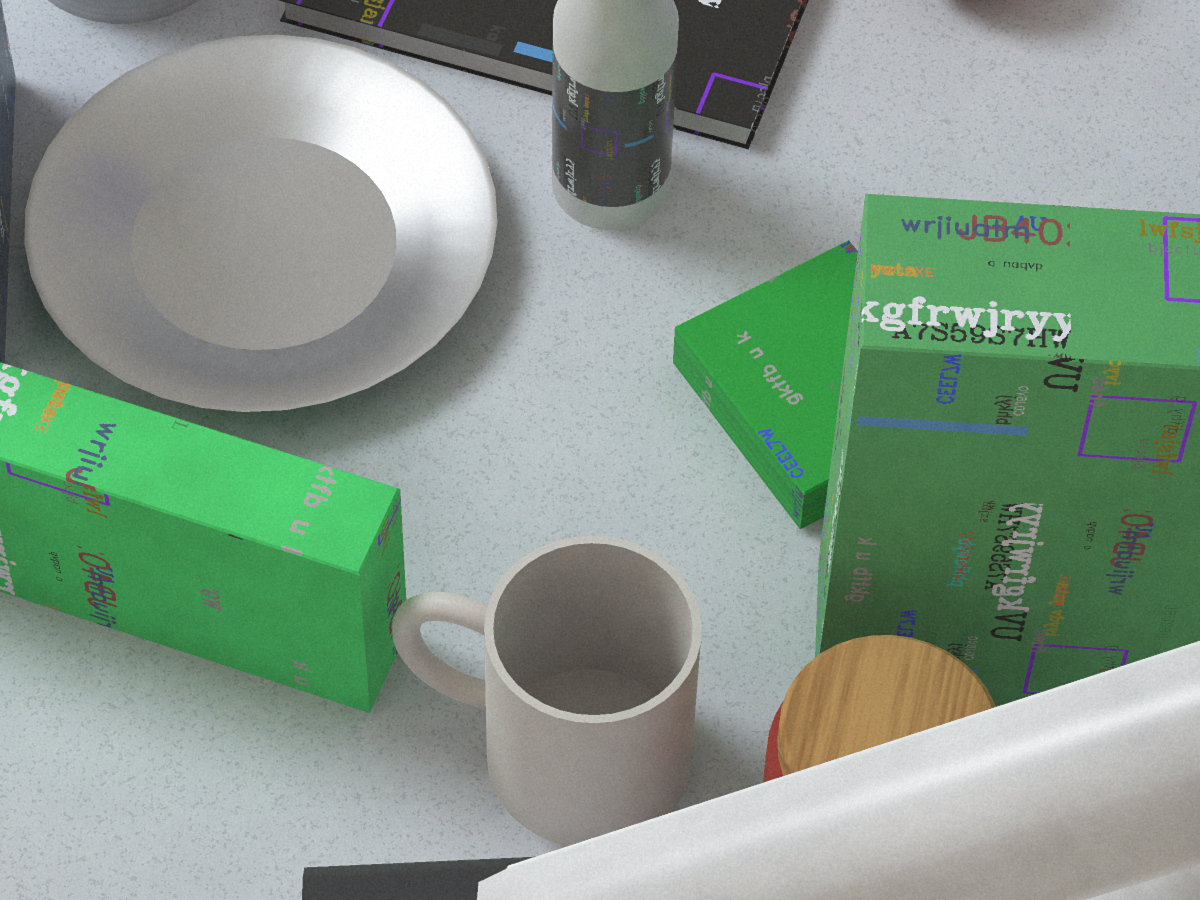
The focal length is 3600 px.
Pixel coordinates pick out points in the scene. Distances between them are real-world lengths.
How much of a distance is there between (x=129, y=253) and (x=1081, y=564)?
408mm

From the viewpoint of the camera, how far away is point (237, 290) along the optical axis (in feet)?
4.543

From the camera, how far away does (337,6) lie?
145.1 cm

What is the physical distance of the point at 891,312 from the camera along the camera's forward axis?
111.6 cm

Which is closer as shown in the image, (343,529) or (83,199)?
(343,529)

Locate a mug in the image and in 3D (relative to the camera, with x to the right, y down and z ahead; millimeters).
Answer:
(576,659), at (-8, 75, 1288)

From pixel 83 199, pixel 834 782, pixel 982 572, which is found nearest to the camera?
pixel 834 782

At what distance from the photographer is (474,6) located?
1.452 metres

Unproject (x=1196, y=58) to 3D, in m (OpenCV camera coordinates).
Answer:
(0.242, -0.159, 1.462)

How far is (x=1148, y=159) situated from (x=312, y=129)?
333 millimetres

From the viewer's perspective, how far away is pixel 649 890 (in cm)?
73.1

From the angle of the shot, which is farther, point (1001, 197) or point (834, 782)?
point (1001, 197)

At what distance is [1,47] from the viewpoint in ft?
4.592

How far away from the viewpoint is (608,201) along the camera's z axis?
1393mm

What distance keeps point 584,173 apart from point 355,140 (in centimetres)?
10.0

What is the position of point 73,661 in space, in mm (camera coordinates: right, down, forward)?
(-190, 76, 1297)

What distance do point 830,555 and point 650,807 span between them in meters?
0.109

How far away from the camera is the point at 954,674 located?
46.74 inches
